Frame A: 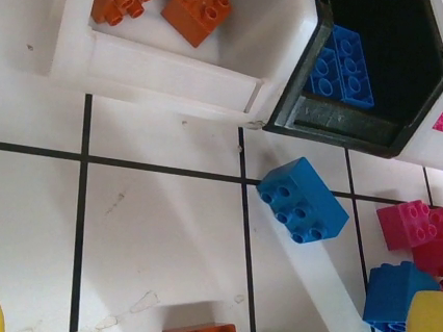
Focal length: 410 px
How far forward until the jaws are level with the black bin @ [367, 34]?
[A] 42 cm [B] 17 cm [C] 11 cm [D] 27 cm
D
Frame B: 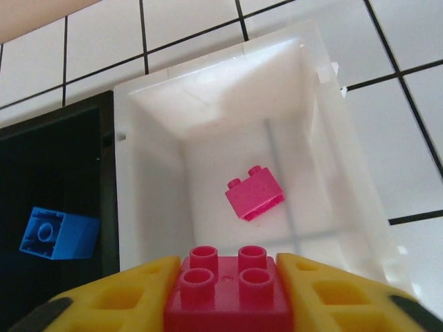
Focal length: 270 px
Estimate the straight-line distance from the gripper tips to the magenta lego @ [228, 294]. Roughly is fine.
2 cm
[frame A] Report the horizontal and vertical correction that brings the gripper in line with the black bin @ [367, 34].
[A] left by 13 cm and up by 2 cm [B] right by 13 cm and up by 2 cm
B
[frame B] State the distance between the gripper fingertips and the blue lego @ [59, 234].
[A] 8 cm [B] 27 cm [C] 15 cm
C
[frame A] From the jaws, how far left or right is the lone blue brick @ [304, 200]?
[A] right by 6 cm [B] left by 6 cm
A
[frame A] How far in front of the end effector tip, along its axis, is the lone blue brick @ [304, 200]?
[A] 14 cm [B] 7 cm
A
